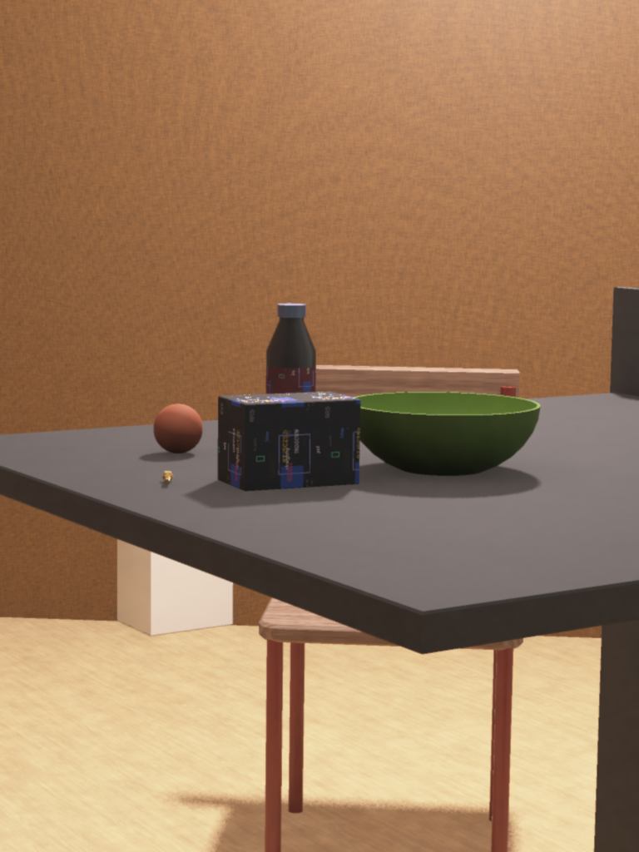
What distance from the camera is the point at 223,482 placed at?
1.724 meters

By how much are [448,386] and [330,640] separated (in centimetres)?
57.9

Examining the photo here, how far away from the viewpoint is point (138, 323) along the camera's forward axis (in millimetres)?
4757

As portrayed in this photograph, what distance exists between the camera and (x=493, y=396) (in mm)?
1887

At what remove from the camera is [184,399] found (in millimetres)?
4773

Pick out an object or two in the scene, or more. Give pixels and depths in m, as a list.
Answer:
- bowl (445, 433): 1.722 m

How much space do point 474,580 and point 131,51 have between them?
357.7 cm

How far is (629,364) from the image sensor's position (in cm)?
249.9

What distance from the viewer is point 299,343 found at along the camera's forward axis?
1.868 meters

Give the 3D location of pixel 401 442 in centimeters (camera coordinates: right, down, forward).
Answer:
(7.9, 1.6, 174.0)

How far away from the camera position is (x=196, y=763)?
368.6 centimetres

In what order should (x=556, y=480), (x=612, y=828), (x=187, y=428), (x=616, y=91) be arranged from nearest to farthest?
1. (x=556, y=480)
2. (x=187, y=428)
3. (x=612, y=828)
4. (x=616, y=91)

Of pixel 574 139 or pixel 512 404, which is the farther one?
pixel 574 139

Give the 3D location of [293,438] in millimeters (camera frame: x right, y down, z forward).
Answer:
(-25, 11, 1688)

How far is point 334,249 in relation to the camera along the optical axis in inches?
184.43

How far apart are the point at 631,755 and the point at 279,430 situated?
109.1 cm

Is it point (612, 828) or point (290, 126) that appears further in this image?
point (290, 126)

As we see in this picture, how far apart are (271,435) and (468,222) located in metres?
3.044
